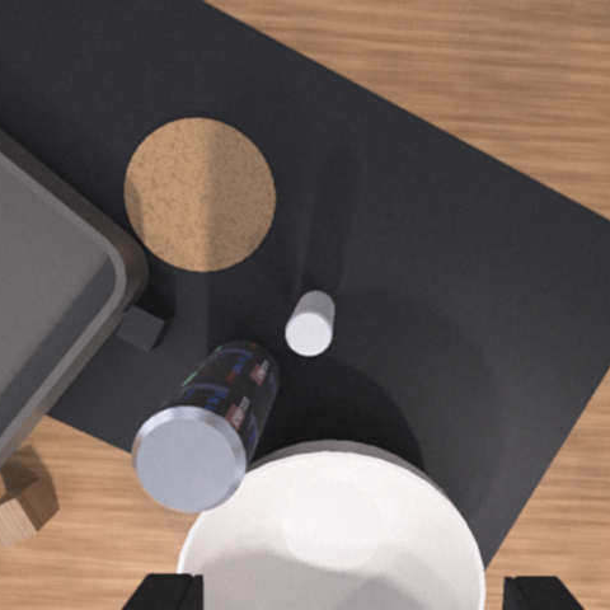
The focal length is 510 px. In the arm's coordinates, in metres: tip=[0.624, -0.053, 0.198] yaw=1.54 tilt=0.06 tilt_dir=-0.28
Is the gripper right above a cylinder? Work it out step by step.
Cylinder: pixel (311, 324)
Going straight down, the gripper lands at: (346, 309)
Offset right in the picture: about -0.020 m
Offset up in the picture: about 0.005 m (measured in the arm's xy plane; from this camera angle, the point appears below the landing spot)
Picture right, in the arm's axes = (cos(yaw), sin(yaw)) = (cos(1.54), sin(1.54)) = (0.031, 1.000)
Picture up, in the arm's axes = (-sin(yaw), cos(yaw)) = (-1.000, 0.031)
Move = offset right * picture right + offset up * picture up = -0.020 * (0.031, 1.000) + 0.005 * (-1.000, 0.031) = (-0.006, -0.020) m
Target = tip + move = (0.624, -0.053) + (-0.006, -0.020) = (0.618, -0.073) m
Length of the move = sqrt((-0.006)^2 + (-0.020)^2) = 0.021 m
Lined up (within 0.02 m)? 0.021 >= 0.02, so no
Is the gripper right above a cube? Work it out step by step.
Cube: pixel (145, 324)
Going straight down, the gripper lands at: (346, 309)
Offset right in the picture: about -0.132 m
Offset up in the picture: about -0.008 m
Picture right, in the arm's axes = (cos(yaw), sin(yaw)) = (cos(1.54), sin(1.54)) = (0.031, 1.000)
Picture up, in the arm's axes = (-sin(yaw), cos(yaw)) = (-1.000, 0.031)
Move = offset right * picture right + offset up * picture up = -0.132 * (0.031, 1.000) + (-0.008) * (-1.000, 0.031) = (0.004, -0.132) m
Target = tip + move = (0.624, -0.053) + (0.004, -0.132) = (0.628, -0.185) m
Length of the move = sqrt(0.004^2 + (-0.132)^2) = 0.132 m
Lined up (within 0.02 m)? 0.132 >= 0.02, so no
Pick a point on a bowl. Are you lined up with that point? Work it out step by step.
Bowl: pixel (334, 536)
Going straight down, the gripper lands at: (346, 309)
Offset right in the picture: about -0.006 m
Offset up in the picture: about -0.172 m
Picture right, in the arm's axes = (cos(yaw), sin(yaw)) = (cos(1.54), sin(1.54)) = (0.031, 1.000)
Picture up, in the arm's axes = (-sin(yaw), cos(yaw)) = (-1.000, 0.031)
Move = offset right * picture right + offset up * picture up = -0.006 * (0.031, 1.000) + (-0.172) * (-1.000, 0.031) = (0.172, -0.011) m
Target = tip + move = (0.624, -0.053) + (0.172, -0.011) = (0.796, -0.064) m
Length of the move = sqrt(0.172^2 + (-0.011)^2) = 0.172 m
Lined up (within 0.02 m)? 0.172 >= 0.02, so no
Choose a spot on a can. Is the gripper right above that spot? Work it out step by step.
Can: pixel (207, 430)
Going straight down, the gripper lands at: (346, 309)
Offset right in the picture: about -0.063 m
Offset up in the picture: about -0.032 m
Picture right, in the arm's axes = (cos(yaw), sin(yaw)) = (cos(1.54), sin(1.54)) = (0.031, 1.000)
Picture up, in the arm's axes = (-sin(yaw), cos(yaw)) = (-1.000, 0.031)
Move = offset right * picture right + offset up * picture up = -0.063 * (0.031, 1.000) + (-0.032) * (-1.000, 0.031) = (0.030, -0.064) m
Target = tip + move = (0.624, -0.053) + (0.030, -0.064) = (0.654, -0.117) m
Length of the move = sqrt(0.030^2 + (-0.064)^2) = 0.071 m
Lined up (within 0.02 m)? 0.071 >= 0.02, so no
